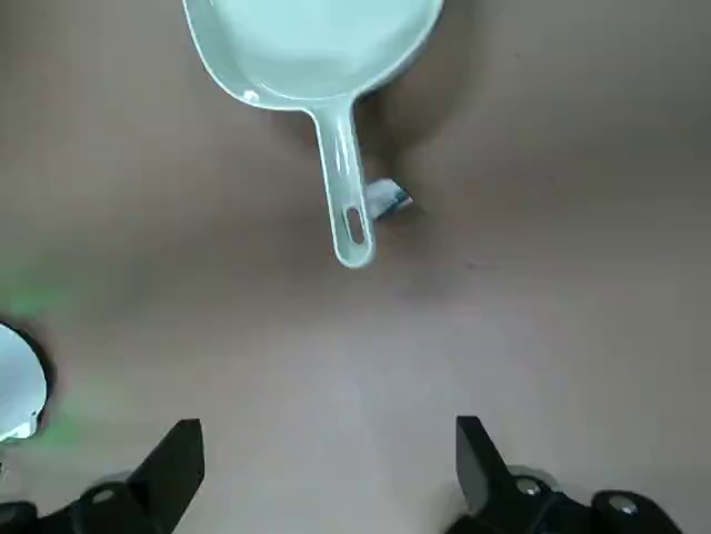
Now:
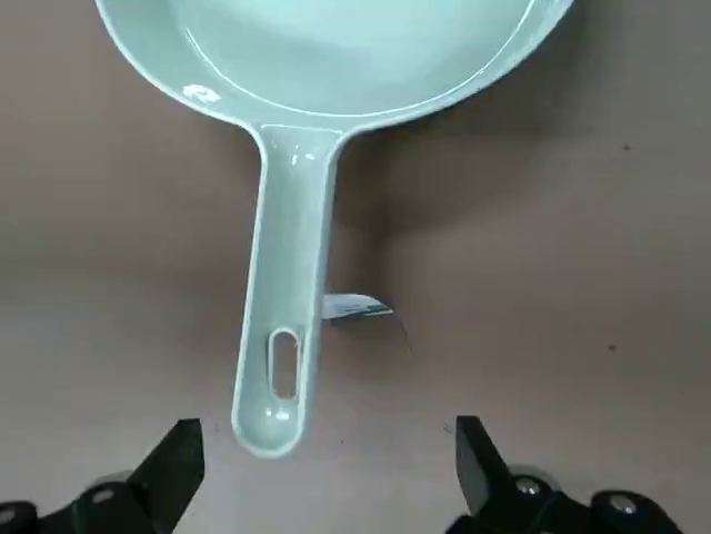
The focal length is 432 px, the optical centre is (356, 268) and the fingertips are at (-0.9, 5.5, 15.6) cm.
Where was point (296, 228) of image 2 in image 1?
[341, 155]
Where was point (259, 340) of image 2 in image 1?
[339, 216]
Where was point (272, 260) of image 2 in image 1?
[334, 173]
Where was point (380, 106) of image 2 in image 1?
[369, 80]
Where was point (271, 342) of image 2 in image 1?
[345, 214]
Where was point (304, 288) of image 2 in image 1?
[354, 181]
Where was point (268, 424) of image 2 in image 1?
[354, 255]
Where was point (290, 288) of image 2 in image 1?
[347, 184]
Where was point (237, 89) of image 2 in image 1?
[288, 98]
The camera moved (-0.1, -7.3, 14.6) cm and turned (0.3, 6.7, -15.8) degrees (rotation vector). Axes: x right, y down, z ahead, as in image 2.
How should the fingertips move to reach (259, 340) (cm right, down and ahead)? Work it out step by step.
Same point in image 1: (339, 216)
Lens distortion: small
With the camera's turn undone = (339, 216) rotated by (-0.3, -6.7, 15.8) degrees = (303, 208)
Disparity in y = 208 - 340 = -132 px
Pixels from centre = 208 - 268 = -60 px
Depth = (focal length * move down - pixels from centre * move ahead) / disparity = (432 * (-7.3) - (-60) * 14.6) / (-132) = (-3153.6 - (-876)) / (-132) = -2277.6 / (-132) = 17.3 cm
Right of the camera = (x - centre x) * depth / focal length = (259 - 356) * 17.3 / 432 = -3.9 cm
Down from the camera = (y - centre y) * depth / focal length = (340 - 268) * 17.3 / 432 = 2.9 cm
Offset = (right, down, depth) - fingertips = (-3.9, 2.9, 17.3) - (-0.9, 5.5, 15.6) = (-3.0, -2.6, 1.7) cm
Between the fingers? no
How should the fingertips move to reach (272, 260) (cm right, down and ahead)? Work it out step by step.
Same point in image 1: (334, 173)
Lens distortion: small
With the camera's turn undone = (334, 173) rotated by (-0.3, -6.7, 15.8) degrees = (310, 165)
Disparity in y = 165 - 260 = -95 px
Pixels from centre = 165 - 268 = -103 px
Depth = (focal length * move down - pixels from centre * move ahead) / disparity = (432 * (-7.3) - (-103) * 14.6) / (-95) = (-3153.6 - (-1503.8)) / (-95) = -1649.8 / (-95) = 17.4 cm
Right of the camera = (x - centre x) * depth / focal length = (272 - 356) * 17.4 / 432 = -3.4 cm
Down from the camera = (y - centre y) * depth / focal length = (260 - 268) * 17.4 / 432 = -0.3 cm
Offset = (right, down, depth) - fingertips = (-3.4, -0.3, 17.4) - (-0.9, 5.5, 15.6) = (-2.5, -5.8, 1.8) cm
Between the fingers? no
